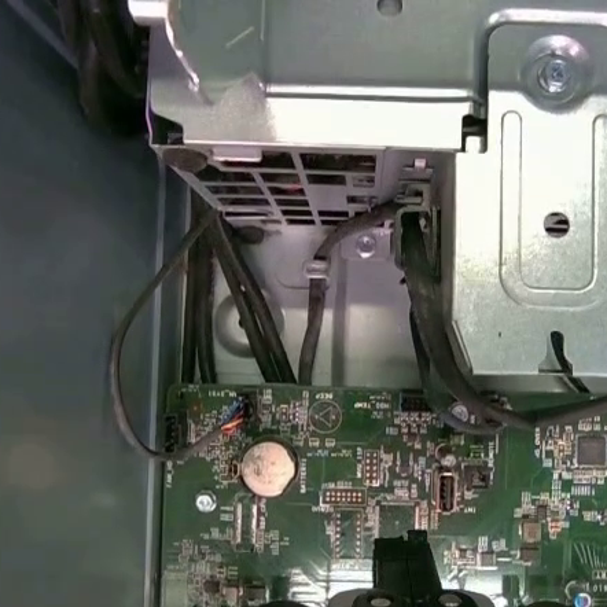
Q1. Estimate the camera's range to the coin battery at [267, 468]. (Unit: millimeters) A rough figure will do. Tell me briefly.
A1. The coin battery at [267, 468] appears at a camera distance of 199mm.

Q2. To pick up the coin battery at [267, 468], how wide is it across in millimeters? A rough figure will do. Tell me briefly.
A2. The breadth of the coin battery at [267, 468] is about 20mm.

